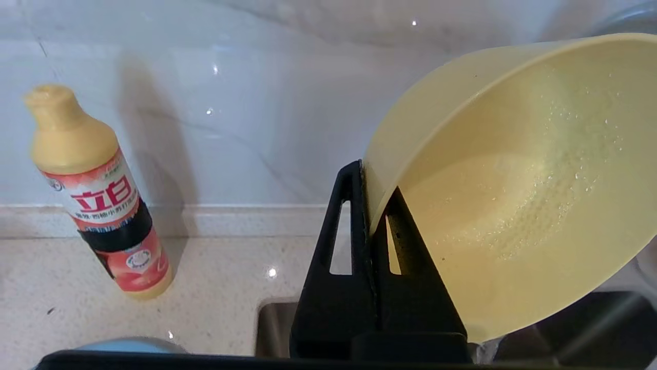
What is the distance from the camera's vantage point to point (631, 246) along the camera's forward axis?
0.14m

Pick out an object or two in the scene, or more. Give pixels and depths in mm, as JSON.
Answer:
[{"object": "dish soap bottle", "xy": [100, 195], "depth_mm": 280}, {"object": "yellow bowl", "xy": [514, 195], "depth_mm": 172}]

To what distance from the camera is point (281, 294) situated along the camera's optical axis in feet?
1.38

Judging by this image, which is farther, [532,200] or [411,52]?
[411,52]

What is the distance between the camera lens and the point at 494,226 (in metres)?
0.18

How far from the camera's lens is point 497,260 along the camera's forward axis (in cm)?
17.3

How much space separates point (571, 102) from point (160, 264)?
1.348 ft

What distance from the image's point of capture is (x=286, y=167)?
0.42m

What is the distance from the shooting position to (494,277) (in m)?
0.17

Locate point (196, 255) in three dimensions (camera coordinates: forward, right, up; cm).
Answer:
(46.2, -18.4, -9.2)

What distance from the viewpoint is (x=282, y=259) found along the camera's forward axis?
0.47m

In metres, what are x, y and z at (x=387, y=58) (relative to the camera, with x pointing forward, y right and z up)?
(0.344, 0.060, 0.135)

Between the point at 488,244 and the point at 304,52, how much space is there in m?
0.25

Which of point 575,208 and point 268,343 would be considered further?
point 268,343

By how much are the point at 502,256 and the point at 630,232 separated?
5.2cm

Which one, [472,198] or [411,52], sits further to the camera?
[411,52]

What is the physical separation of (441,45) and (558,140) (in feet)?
0.73

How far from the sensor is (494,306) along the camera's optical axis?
161 mm
